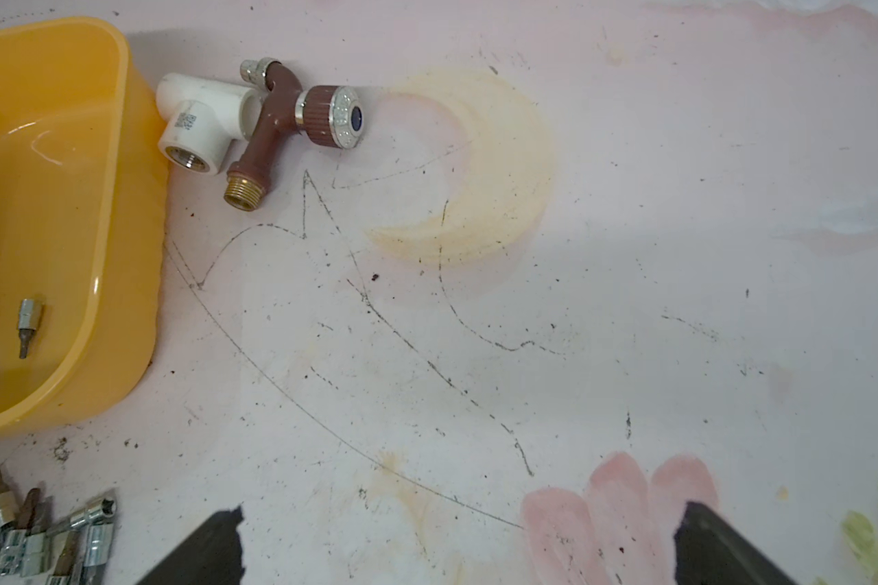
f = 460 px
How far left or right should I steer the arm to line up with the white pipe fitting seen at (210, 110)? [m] 0.164 left
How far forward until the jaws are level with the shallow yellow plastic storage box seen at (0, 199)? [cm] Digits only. 25.0
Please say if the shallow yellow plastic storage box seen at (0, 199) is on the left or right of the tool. left
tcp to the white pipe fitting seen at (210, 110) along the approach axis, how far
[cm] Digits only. 25.4
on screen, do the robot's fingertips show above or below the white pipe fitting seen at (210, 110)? below
